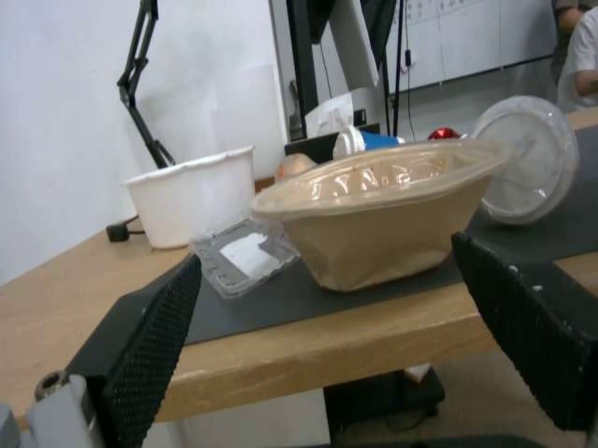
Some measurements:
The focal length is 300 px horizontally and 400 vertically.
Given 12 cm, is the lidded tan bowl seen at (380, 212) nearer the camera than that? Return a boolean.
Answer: false
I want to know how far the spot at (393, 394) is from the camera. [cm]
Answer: ~110.6 cm
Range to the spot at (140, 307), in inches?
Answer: ~3.3 in
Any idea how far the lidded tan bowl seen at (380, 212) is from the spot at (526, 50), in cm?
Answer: ~312.2 cm
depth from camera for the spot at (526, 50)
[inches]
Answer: ~97.3 in
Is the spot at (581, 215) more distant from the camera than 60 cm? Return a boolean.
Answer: false
